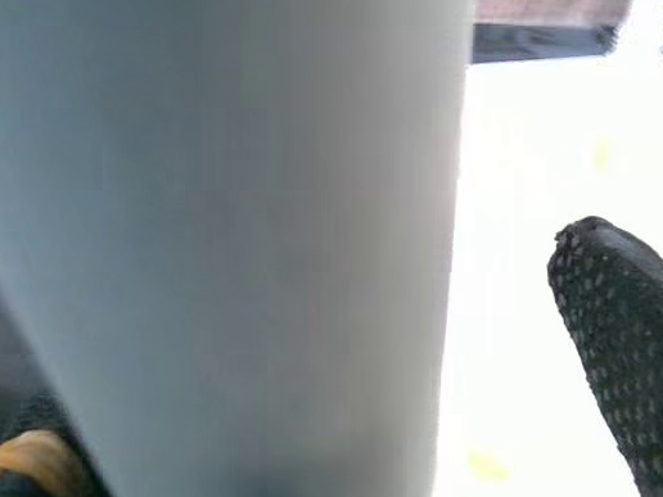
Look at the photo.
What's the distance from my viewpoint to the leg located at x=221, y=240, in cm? I'd say 4.8 cm.
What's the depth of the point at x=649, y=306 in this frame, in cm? It's 7.1 cm away.
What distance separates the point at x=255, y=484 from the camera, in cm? It's roughly 6.5 cm from the lens.
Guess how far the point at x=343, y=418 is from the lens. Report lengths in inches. That's 2.5 in.
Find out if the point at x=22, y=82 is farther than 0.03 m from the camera yes
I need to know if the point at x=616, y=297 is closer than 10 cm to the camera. yes
